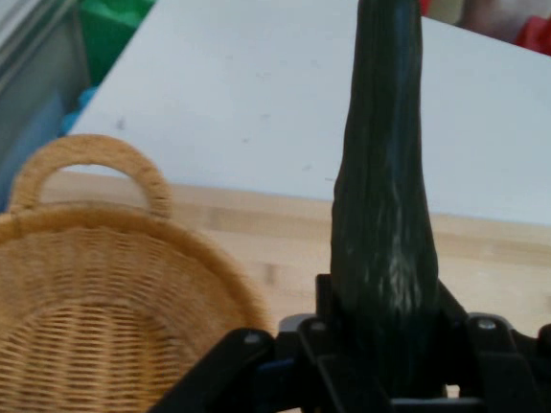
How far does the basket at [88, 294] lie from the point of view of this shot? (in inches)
About 17.5 in.
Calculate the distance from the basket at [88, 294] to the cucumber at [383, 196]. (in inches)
About 13.7 in.
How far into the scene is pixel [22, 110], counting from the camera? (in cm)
The camera is 80.9 cm from pixel [22, 110].
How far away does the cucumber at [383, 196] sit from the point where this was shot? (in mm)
Somewhere near 151 mm.
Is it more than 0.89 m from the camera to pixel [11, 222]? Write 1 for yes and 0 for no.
0
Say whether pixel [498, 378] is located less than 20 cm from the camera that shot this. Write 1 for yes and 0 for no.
1
